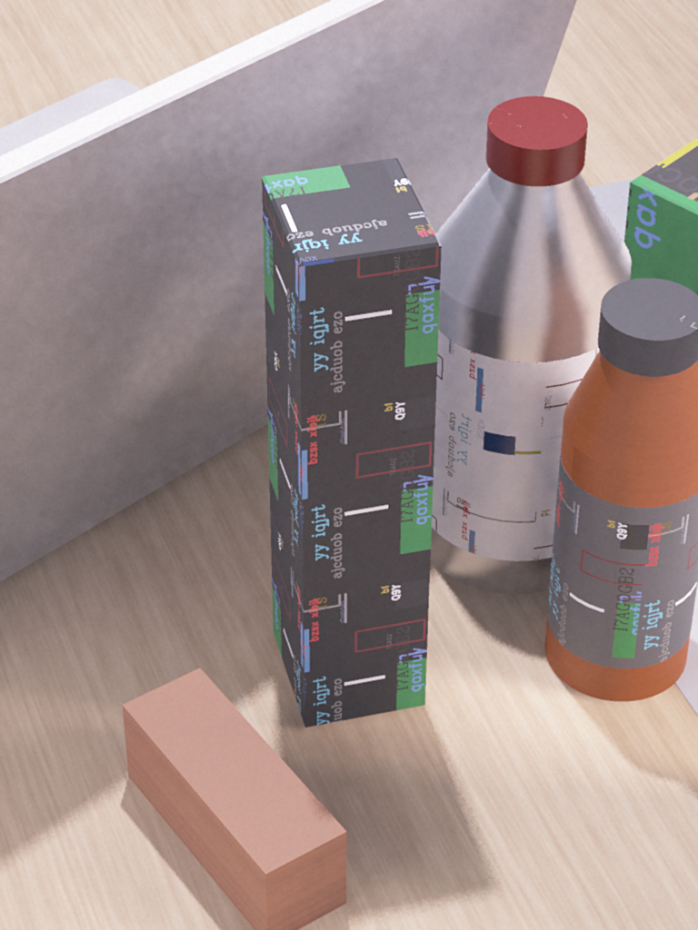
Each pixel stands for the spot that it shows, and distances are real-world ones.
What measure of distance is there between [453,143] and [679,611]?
18.2cm

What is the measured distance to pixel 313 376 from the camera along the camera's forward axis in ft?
2.091

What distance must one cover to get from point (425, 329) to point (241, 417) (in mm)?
194

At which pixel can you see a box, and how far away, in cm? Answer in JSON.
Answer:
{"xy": [351, 433], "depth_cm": 65.4}

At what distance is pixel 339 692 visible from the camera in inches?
28.37

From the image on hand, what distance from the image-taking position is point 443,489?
76.0 centimetres

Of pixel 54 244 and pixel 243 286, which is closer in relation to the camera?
pixel 54 244

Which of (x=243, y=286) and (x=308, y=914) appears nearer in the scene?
(x=308, y=914)

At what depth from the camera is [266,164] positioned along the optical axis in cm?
70.6

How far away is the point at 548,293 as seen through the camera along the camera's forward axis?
2.293ft

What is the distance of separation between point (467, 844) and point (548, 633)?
0.084 m

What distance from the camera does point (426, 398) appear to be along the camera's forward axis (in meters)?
0.653

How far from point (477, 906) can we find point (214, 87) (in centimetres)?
24.7

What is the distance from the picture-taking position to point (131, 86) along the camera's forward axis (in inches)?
39.24

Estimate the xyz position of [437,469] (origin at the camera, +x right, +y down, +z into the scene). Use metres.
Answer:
(0.029, 0.002, 0.758)

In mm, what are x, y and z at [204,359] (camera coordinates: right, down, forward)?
(-48, -35, 768)

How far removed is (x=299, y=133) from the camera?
707mm
